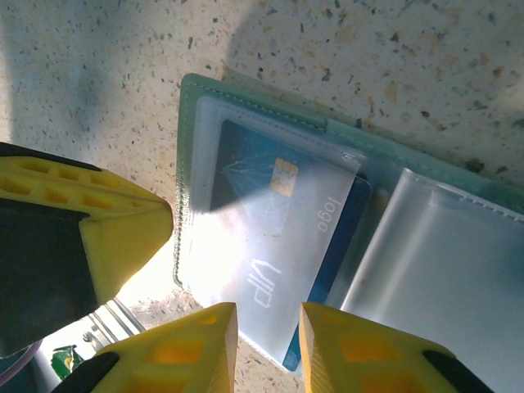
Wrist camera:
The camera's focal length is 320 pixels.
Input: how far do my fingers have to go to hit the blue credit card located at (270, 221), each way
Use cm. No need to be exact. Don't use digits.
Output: Right by zero centimetres, up by two centimetres, forward by three centimetres
